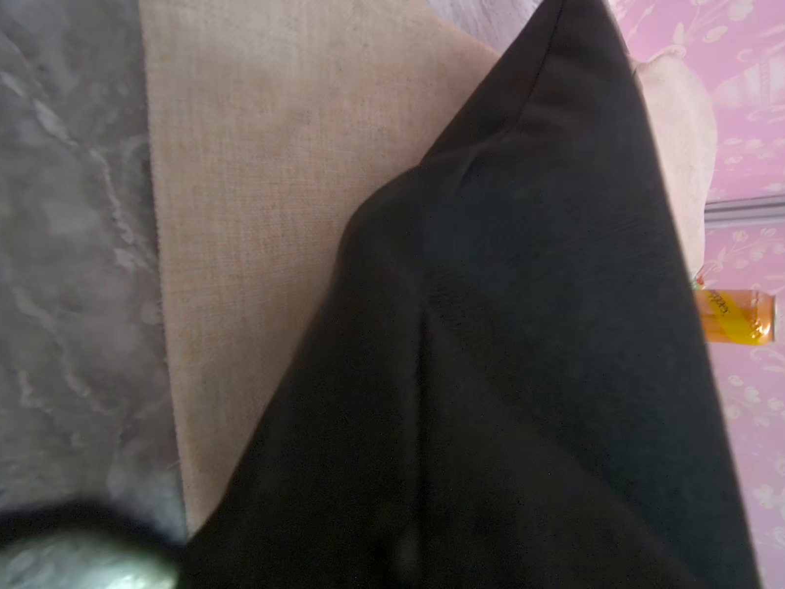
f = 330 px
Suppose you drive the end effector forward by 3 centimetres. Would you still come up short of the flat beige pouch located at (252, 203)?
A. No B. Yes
B
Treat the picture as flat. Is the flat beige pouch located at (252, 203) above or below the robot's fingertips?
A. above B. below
A
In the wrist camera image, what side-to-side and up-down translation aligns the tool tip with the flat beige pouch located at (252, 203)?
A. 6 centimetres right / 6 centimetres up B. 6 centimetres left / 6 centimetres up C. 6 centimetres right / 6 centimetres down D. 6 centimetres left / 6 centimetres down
B
